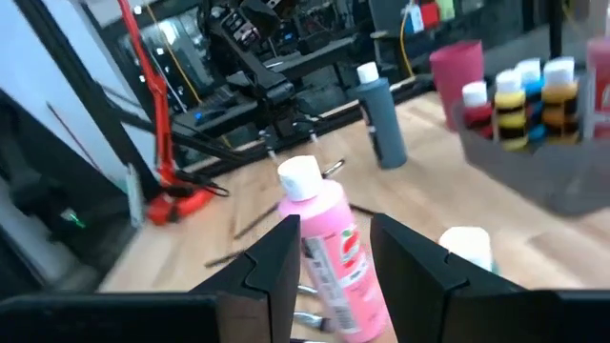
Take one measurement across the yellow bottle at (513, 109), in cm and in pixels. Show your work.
Physical span ≈ 3.6 cm
Edge pixels: (496, 110), (525, 109)
Apparent span = √((525 - 496)² + (110 - 109)²) = 29 px
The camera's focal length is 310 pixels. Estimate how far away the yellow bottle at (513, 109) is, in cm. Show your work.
Distance = focal length · physical span / apparent span = 310 · 3.6 / 29 = 38.5 cm
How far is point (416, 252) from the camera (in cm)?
7.4
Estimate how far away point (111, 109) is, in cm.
66.0
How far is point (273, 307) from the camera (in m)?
0.061
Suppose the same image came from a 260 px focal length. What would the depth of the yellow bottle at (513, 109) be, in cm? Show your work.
Distance = focal length · physical span / apparent span = 260 · 3.6 / 29 = 32.3 cm
